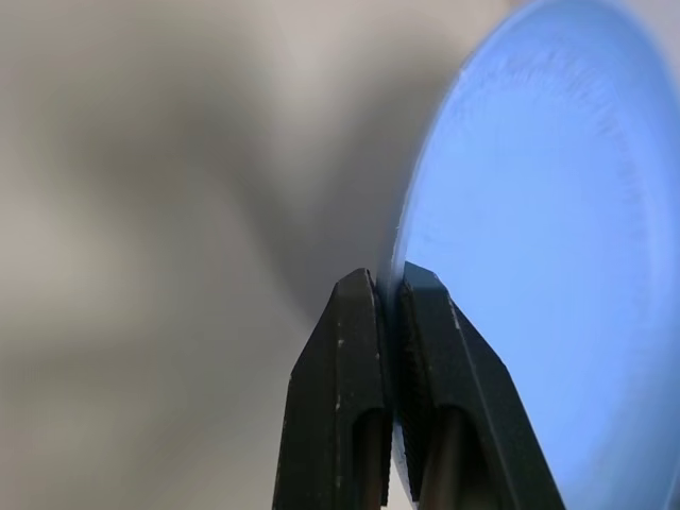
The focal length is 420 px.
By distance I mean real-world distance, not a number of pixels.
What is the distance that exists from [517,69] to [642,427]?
0.165 m

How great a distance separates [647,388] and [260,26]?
0.230 meters

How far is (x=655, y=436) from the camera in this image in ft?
0.600

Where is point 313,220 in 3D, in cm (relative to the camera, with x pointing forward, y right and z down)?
(15.9, -0.8, -1.3)

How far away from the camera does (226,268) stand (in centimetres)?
13.4

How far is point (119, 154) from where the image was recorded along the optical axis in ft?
0.388

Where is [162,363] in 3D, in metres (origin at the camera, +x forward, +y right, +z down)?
(0.114, -0.047, 0.030)

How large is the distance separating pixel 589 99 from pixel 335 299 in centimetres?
14.5

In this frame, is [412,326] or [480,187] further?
[480,187]

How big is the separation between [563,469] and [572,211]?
10.1 cm

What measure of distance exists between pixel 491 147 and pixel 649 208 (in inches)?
4.55

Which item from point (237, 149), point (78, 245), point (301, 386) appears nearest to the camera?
point (301, 386)

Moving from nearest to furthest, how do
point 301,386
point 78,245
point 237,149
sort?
1. point 301,386
2. point 78,245
3. point 237,149

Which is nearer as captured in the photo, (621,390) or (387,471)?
(387,471)

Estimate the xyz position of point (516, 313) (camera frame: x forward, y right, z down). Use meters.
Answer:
(0.145, 0.063, 0.021)

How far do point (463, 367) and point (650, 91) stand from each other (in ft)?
0.589

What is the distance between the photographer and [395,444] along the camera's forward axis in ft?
0.255

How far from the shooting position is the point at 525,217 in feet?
0.482

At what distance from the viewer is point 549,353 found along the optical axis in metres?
0.160

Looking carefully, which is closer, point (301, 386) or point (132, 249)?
point (301, 386)

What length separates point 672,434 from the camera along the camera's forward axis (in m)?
0.184

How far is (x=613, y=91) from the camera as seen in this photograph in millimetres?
166

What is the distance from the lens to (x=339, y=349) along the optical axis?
68 mm
